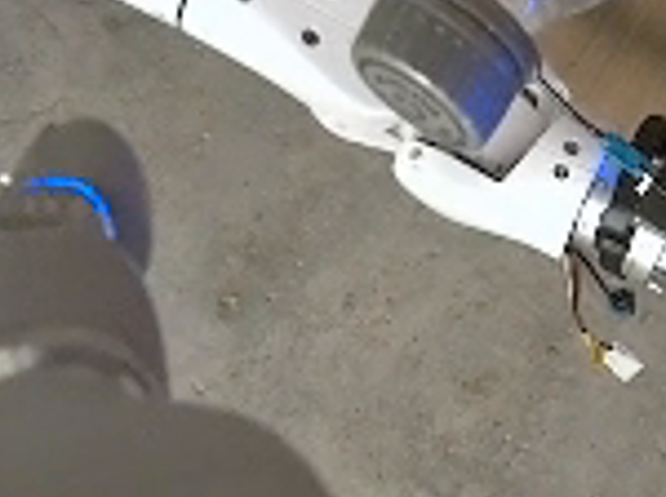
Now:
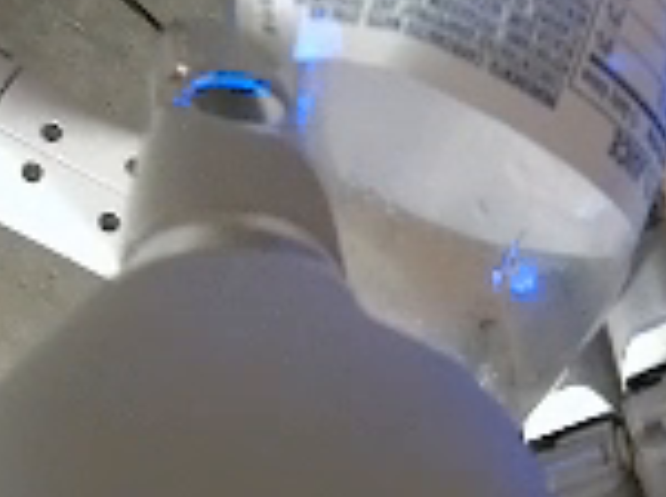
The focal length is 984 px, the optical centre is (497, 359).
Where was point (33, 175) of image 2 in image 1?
out of view
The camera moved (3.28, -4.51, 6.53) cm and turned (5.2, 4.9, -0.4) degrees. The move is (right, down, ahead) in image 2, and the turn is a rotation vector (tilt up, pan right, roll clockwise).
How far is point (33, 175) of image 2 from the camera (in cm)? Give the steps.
In image 1: out of view, so can't triangulate
Depth ≈ 39.3 cm
